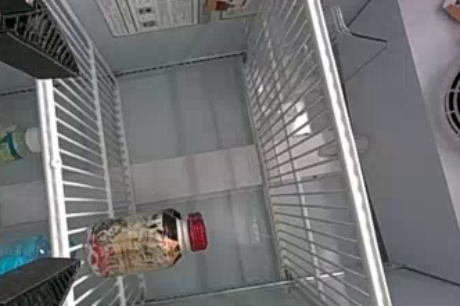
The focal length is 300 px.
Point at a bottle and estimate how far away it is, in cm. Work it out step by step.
Location: (137, 244)
Endpoints: (88, 251), (205, 233)
Apparent size = sqrt((205 - 88)^2 + (251 - 233)^2) = 118 px
True size ≈ 13.1 cm
Distance = focal length * true size / apparent size = 300 * 13.1 / 118 = 33.3 cm
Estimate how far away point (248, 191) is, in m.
0.62
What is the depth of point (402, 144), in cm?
48.0
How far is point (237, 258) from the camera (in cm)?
61.1
